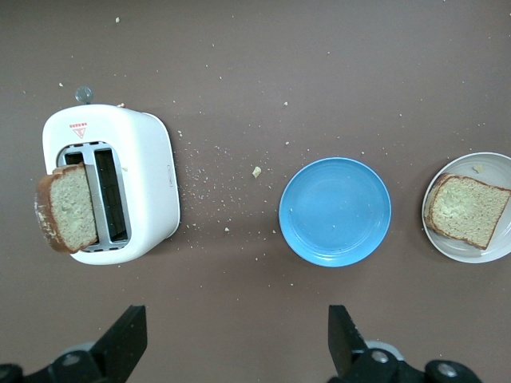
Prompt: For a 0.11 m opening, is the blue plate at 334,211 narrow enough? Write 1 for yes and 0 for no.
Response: 0

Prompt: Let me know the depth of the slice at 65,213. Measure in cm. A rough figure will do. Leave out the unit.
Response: 37

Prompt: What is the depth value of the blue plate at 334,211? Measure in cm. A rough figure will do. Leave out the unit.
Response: 56

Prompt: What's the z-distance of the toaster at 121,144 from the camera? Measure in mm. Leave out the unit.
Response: 406

